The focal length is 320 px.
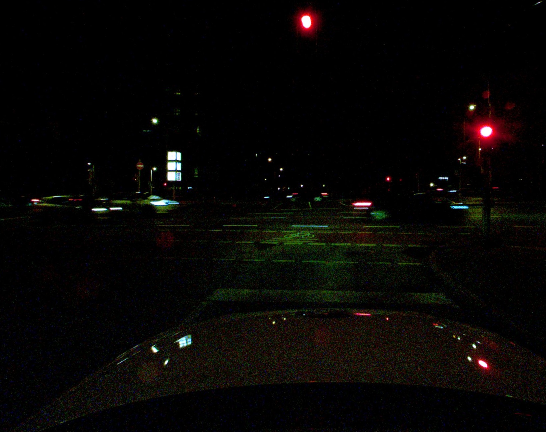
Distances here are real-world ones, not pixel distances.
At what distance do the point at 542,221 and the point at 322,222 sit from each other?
31.7 ft

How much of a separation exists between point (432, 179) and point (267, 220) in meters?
51.8

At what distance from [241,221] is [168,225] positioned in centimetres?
317

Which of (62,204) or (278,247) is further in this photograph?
(62,204)

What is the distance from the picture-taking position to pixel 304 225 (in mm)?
13797

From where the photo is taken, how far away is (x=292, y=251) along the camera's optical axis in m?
8.03

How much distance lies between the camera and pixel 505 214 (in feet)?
51.0

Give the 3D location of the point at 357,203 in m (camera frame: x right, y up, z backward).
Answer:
(3.88, 0.55, -14.32)

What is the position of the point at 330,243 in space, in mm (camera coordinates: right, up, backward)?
(1653, -770, -9053)

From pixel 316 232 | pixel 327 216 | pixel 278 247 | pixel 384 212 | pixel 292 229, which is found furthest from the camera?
pixel 327 216

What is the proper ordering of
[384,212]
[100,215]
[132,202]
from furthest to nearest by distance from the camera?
1. [132,202]
2. [100,215]
3. [384,212]

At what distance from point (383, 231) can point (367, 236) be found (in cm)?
131

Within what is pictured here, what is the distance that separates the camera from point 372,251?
7822 millimetres

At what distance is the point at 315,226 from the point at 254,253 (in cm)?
593

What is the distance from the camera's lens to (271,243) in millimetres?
9287

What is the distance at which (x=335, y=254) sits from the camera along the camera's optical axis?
7593 millimetres

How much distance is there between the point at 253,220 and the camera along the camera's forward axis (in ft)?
53.2

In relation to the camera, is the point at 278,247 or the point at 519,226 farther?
the point at 519,226

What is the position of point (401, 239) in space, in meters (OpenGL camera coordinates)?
(3.96, -0.72, -9.62)

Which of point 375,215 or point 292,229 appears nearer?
point 292,229

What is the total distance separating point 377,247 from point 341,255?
1.46 meters

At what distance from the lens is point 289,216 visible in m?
18.2

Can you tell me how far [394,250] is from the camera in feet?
26.2
